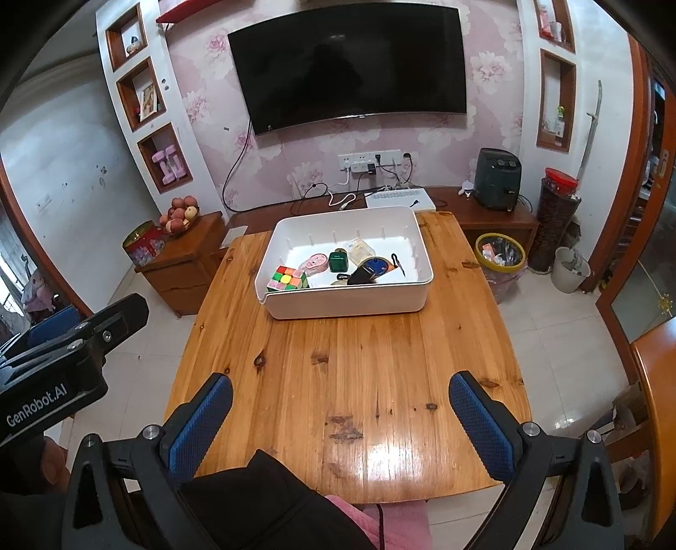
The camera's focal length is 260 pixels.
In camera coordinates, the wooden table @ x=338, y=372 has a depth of 40.6 centimetres.
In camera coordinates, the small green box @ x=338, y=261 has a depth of 53.5 centimetres.
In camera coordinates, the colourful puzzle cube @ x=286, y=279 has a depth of 45.3 centimetres.
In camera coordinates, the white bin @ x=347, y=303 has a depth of 44.1 centimetres.
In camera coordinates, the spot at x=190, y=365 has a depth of 45.1 centimetres.
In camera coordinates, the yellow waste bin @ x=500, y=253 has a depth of 110.5 centimetres.
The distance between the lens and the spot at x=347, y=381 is 39.5 centimetres.
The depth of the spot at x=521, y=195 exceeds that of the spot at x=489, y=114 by 24.6 centimetres.
